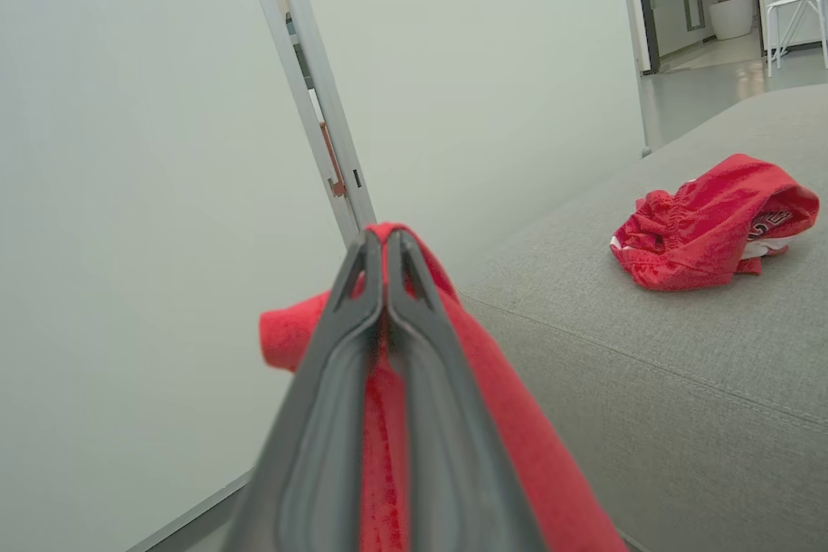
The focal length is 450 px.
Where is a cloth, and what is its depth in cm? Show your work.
Location: (698, 235)
Endpoints: (695, 180), (736, 272)
Size in the image = sqrt((736 - 695)^2 + (272 - 180)^2) = 101 px
Real size: about 9.7 cm
Depth = focal length * real size / size in the image = 450 * 9.7 / 101 = 43.2 cm
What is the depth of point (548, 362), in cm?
48.6
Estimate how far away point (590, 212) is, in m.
0.660
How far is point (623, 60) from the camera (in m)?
1.217
